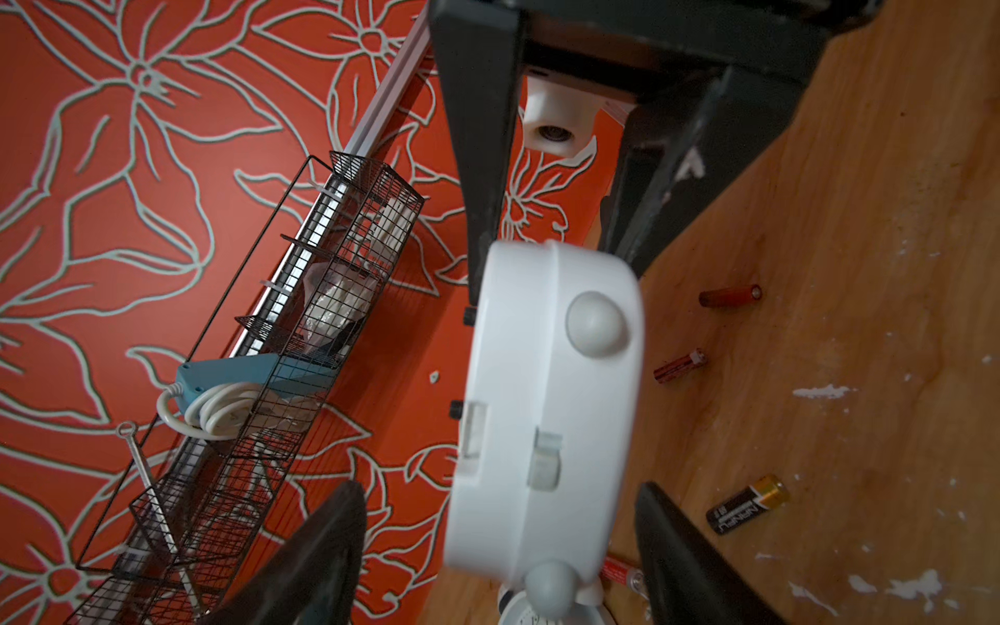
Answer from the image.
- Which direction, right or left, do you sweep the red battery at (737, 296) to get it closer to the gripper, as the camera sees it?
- left
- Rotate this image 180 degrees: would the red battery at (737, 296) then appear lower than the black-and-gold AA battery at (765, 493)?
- yes
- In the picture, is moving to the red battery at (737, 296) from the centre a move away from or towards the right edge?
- towards
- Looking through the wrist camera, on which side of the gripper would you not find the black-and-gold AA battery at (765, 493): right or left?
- left
